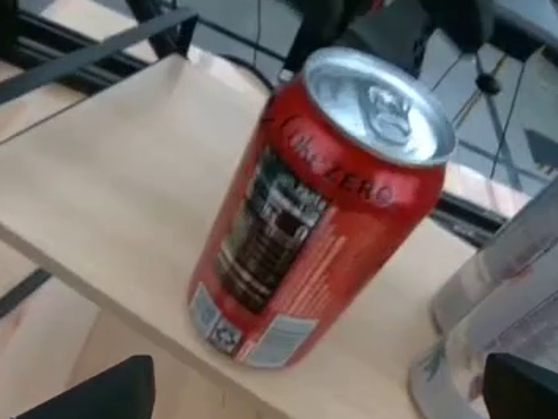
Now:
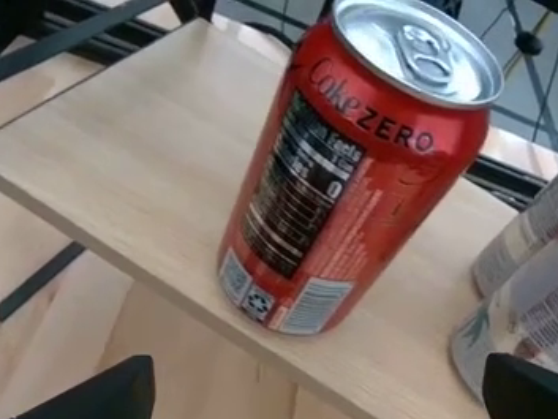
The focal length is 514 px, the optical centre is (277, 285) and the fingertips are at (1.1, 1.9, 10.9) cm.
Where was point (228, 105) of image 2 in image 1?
[202, 139]
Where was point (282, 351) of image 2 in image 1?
[247, 383]
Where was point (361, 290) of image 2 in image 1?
[324, 326]
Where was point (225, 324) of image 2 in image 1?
[193, 356]
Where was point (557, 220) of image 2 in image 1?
[509, 263]
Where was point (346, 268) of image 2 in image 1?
[311, 306]
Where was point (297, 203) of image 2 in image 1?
[266, 245]
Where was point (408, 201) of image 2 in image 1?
[370, 246]
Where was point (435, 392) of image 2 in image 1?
out of view
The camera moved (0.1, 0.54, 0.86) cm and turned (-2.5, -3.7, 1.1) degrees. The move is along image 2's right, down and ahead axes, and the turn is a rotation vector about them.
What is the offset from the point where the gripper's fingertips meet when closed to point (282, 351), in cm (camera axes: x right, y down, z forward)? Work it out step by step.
Same point in image 1: (247, 383)
Lens distortion: small
Without the rotation = (247, 383) rotated by (2.5, 3.7, -1.1) degrees = (282, 360)
Disparity in y = 360 - 351 = 9 px, too small to triangulate
Depth ≈ 22.3 cm
Right of the camera = (x - centre x) × depth / focal length = (282 - 277) × 22.3 / 514 = 0.2 cm
Down from the camera = (y - centre y) × depth / focal length = (351 - 285) × 22.3 / 514 = 2.9 cm
Offset = (right, down, depth) - fingertips = (0.2, 2.9, 22.3) - (1.1, 1.9, 10.9) = (-0.9, 1.0, 11.4) cm
Would closing now pinch that exact spot? no
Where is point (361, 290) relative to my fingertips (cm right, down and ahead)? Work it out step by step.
Same point in image 1: (324, 326)
Lens distortion: small, but the parallax is too slight for a reliable depth
Depth ≈ 19.8 cm
Right of the camera = (x - centre x) × depth / focal length = (361 - 277) × 19.8 / 514 = 3.2 cm
Down from the camera = (y - centre y) × depth / focal length = (290 - 285) × 19.8 / 514 = 0.2 cm
Offset = (right, down, depth) - fingertips = (3.2, 0.2, 19.8) - (1.1, 1.9, 10.9) = (2.1, -1.7, 8.9) cm
Would closing now pinch that exact spot? no
